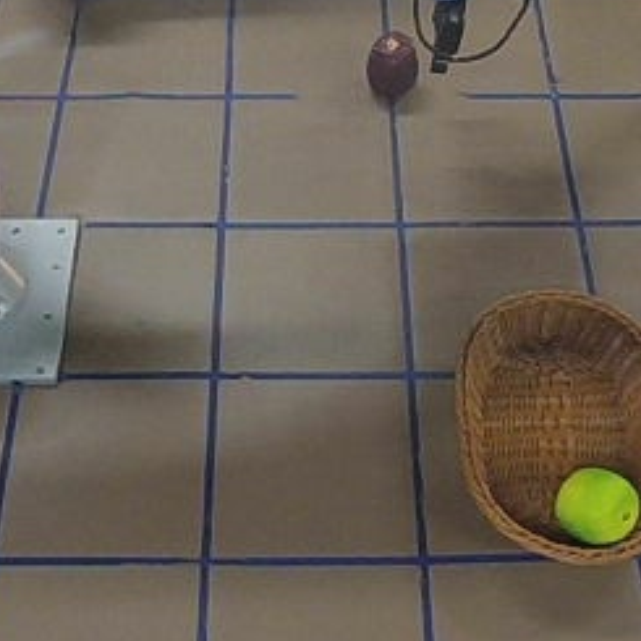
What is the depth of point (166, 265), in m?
1.267
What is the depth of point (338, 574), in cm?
105.5
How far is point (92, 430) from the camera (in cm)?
114.7
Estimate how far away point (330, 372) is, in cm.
118.5
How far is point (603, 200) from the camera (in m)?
1.315
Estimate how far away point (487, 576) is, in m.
1.053
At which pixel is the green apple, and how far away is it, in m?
(597, 506), 0.989 m
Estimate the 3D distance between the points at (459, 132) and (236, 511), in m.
0.668
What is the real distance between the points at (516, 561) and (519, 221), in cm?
49.2
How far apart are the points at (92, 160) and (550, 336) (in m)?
0.676
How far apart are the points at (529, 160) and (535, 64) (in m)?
0.202
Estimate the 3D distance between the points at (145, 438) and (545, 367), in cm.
48.7
